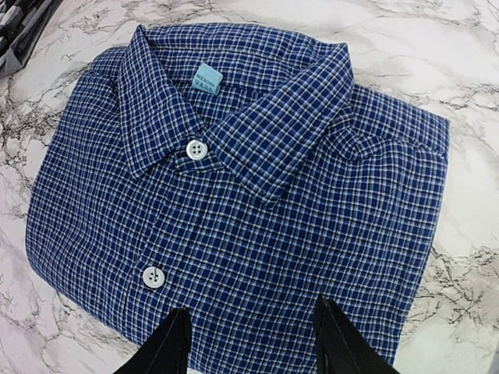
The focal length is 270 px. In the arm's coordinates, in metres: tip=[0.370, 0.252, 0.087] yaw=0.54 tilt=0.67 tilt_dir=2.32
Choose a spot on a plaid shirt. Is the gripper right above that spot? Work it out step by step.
Plaid shirt: at (313, 196)
Going straight down, the gripper lands at: (257, 298)
Gap right in the image ≈ 0.031 m
Gap up in the image ≈ 0.054 m
Image right, in the arm's axes = (cos(yaw), sin(yaw)) = (cos(0.54), sin(0.54)) = (0.858, 0.514)
Image up, in the arm's axes = (-sin(yaw), cos(yaw)) = (-0.514, 0.858)
Move = gap right · image right + gap up · image up = 0.031 · (0.858, 0.514) + 0.054 · (-0.514, 0.858) = (-0.001, 0.062) m
Goal = tip + move = (0.370, 0.252) + (-0.001, 0.062) = (0.369, 0.314) m
Length of the move = √((-0.001)² + 0.062²) = 0.062 m
Lined up (within 0.02 m)? 0.062 ≥ 0.02, so no
